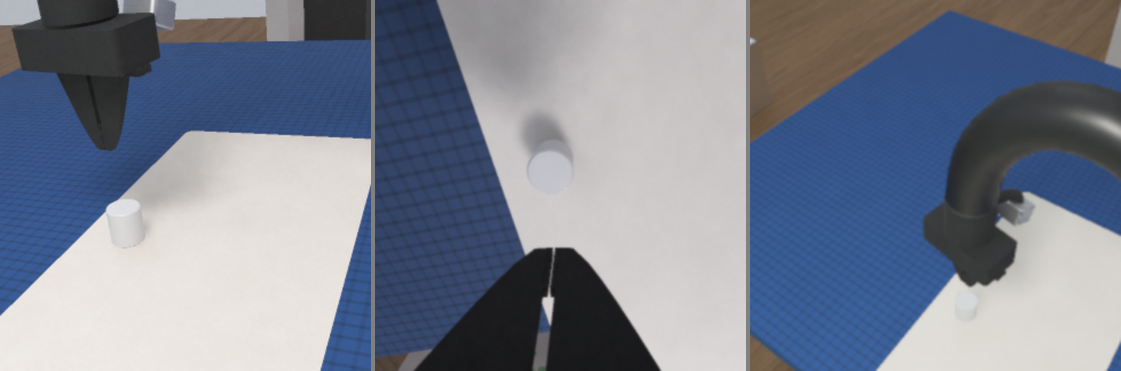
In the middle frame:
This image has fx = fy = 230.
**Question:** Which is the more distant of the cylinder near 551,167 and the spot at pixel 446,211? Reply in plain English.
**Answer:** Looks like the spot at pixel 446,211.

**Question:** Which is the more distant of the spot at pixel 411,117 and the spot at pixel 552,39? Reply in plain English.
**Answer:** Looks like the spot at pixel 411,117.

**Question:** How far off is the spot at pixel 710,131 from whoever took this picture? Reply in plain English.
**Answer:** Estimated at 16.7 cm.

